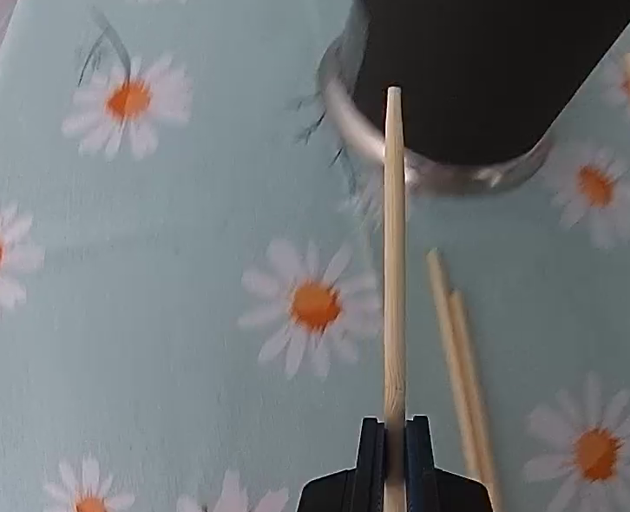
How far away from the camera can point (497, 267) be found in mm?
223

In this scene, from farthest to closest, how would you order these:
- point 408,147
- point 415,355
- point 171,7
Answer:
point 171,7 → point 408,147 → point 415,355

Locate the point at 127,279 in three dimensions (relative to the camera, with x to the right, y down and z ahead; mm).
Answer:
(-75, 8, 206)

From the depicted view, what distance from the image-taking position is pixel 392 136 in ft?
0.449

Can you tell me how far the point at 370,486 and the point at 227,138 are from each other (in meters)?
0.179

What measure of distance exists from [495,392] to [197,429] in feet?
0.384

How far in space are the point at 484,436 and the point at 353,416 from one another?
52 millimetres

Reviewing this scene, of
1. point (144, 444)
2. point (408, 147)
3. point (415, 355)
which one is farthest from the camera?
point (408, 147)

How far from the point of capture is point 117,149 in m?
0.229

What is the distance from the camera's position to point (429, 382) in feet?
0.657

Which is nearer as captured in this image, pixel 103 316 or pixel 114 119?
pixel 103 316

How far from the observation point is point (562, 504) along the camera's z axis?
0.601 ft

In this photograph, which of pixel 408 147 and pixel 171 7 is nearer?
pixel 408 147

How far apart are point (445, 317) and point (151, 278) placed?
119 millimetres

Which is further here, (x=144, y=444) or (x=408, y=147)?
(x=408, y=147)

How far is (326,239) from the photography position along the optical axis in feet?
0.723

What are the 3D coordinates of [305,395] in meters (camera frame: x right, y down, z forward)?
(-0.004, 0.051, 0.195)

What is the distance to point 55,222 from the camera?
0.700 feet

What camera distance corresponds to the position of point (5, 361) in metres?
0.189

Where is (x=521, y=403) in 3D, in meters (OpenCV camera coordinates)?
(0.082, 0.059, 0.199)

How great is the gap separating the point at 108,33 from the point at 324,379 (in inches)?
8.33

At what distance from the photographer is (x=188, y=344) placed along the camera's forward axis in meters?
0.199

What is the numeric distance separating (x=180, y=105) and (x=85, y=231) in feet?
0.241
